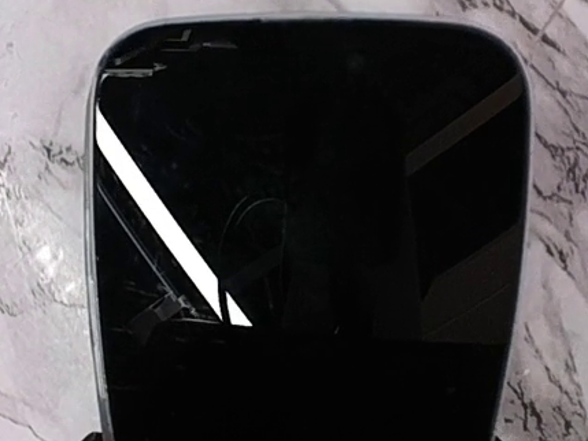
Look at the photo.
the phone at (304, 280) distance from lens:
2.9in.
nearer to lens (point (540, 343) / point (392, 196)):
Point (392, 196).
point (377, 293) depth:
2.9in.
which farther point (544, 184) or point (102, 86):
Point (544, 184).
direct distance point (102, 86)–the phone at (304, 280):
1.8in.
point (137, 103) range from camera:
2.9in.
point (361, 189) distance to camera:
2.9in.
